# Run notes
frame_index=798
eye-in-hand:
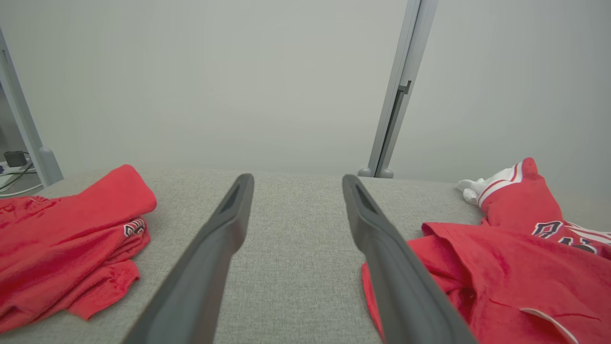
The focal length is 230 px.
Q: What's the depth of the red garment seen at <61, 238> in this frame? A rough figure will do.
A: ~18 cm
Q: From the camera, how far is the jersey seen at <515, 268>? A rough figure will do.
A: ~21 cm
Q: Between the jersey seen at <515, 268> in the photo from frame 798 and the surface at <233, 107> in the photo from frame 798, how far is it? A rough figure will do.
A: ~62 cm
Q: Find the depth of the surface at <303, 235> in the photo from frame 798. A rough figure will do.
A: ~26 cm
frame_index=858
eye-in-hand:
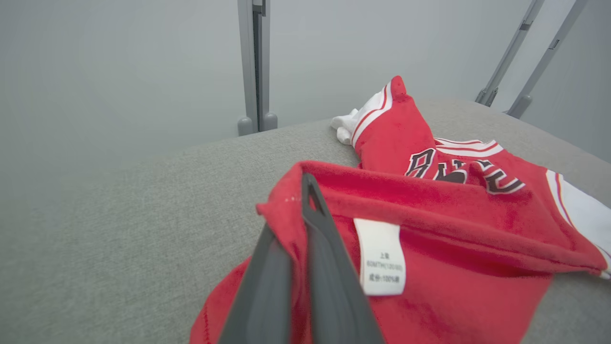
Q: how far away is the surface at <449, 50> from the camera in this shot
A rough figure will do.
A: ~79 cm
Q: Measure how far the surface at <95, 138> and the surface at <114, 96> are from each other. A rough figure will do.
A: ~10 cm
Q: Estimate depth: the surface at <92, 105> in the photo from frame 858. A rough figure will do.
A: ~43 cm
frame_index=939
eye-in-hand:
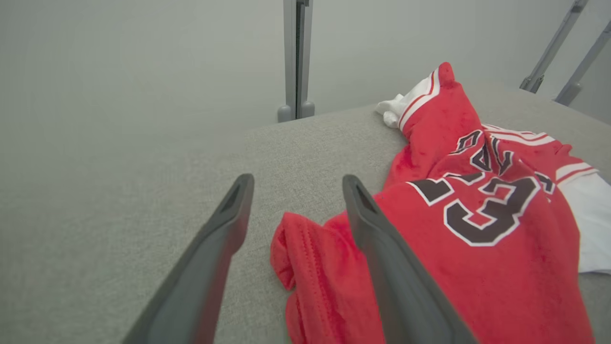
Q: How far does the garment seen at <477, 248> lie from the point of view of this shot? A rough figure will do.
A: ~16 cm
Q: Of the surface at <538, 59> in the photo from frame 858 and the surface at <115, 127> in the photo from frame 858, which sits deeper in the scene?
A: the surface at <538, 59> in the photo from frame 858
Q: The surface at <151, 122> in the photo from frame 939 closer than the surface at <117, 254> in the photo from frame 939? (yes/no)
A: no
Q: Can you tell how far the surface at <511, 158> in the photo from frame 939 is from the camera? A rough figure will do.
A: ~20 cm
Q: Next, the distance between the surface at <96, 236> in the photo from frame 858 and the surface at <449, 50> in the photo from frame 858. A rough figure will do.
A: ~102 cm
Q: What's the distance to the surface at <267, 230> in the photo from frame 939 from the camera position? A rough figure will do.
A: ~20 cm
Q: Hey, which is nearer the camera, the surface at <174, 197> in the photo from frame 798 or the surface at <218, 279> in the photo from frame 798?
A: the surface at <218, 279> in the photo from frame 798
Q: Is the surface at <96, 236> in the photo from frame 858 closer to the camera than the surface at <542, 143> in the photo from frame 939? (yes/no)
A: yes
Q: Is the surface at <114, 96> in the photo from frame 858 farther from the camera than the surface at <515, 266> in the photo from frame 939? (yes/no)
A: yes
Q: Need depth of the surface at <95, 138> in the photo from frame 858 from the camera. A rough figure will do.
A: ~46 cm
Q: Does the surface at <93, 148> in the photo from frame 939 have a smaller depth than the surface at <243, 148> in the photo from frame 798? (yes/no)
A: yes
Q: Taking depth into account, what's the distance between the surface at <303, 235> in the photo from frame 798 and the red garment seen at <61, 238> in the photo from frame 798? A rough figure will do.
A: ~21 cm
